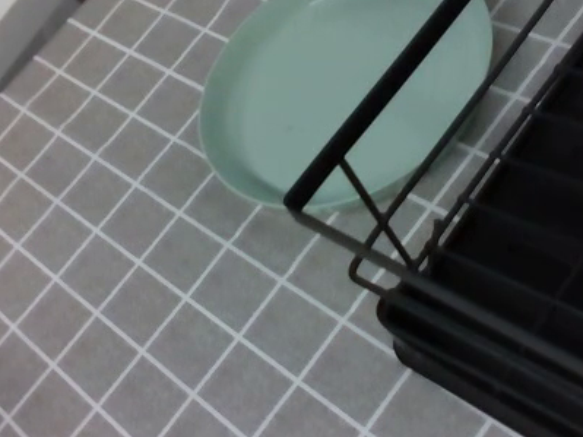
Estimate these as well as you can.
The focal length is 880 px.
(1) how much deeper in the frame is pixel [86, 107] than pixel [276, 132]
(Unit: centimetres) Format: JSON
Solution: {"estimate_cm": 7.8}
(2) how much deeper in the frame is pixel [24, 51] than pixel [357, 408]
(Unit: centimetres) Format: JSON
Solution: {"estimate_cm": 23.0}
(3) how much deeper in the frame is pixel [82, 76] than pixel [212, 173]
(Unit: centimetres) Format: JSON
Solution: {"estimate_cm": 8.6}
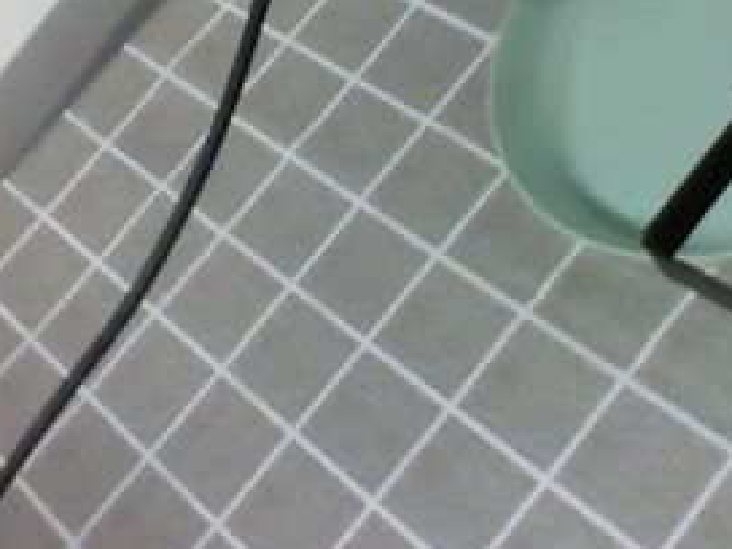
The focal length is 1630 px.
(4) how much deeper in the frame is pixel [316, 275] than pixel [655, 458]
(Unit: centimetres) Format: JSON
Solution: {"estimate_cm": 10.3}
